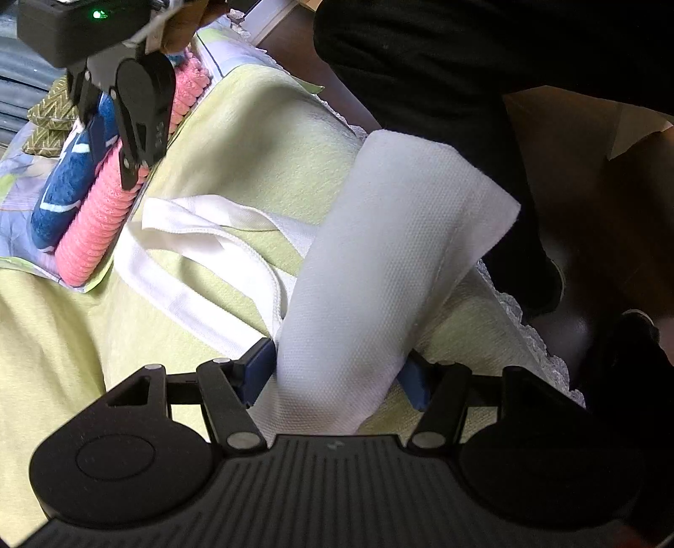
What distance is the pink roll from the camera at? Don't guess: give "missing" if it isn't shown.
approximately 41.9 centimeters
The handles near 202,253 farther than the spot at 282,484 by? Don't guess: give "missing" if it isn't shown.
approximately 17.1 centimeters
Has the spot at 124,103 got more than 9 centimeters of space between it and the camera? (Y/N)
Y
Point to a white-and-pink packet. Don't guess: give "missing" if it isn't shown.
missing
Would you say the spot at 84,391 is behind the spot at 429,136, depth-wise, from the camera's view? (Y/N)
Y
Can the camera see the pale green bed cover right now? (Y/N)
Y
